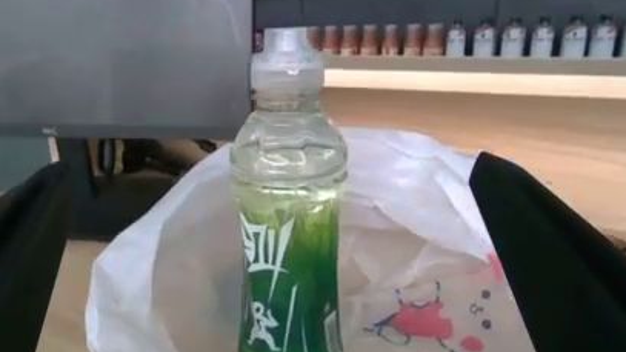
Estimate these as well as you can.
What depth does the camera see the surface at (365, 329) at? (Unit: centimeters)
about 39.3 centimeters

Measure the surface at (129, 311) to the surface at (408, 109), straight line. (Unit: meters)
about 0.423 meters

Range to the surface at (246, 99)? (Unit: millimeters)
about 531 millimeters

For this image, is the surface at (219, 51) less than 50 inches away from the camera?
yes

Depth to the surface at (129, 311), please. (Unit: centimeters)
about 24.5 centimeters

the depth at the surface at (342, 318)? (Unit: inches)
about 15.9 inches

